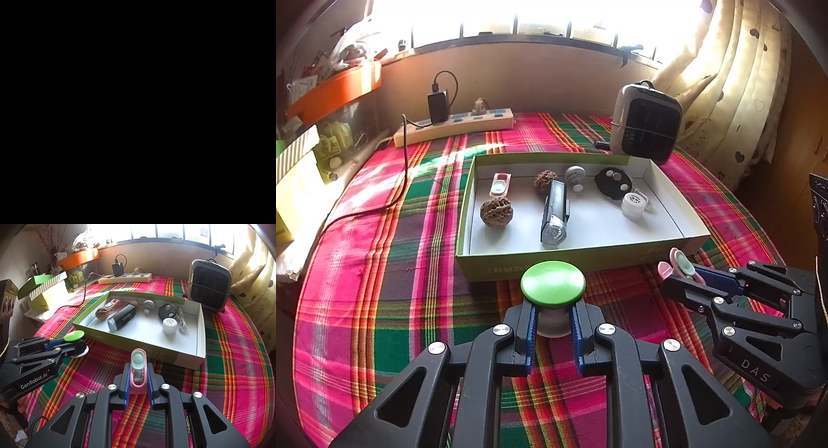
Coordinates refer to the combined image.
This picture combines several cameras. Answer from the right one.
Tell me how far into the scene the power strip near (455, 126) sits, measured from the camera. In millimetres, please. 343
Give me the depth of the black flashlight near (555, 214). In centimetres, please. 18.2
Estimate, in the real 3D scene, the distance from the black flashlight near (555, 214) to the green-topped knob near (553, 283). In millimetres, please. 87
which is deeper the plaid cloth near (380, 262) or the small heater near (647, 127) small heater
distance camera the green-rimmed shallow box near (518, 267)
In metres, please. 0.153
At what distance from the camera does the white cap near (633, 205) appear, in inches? 8.7
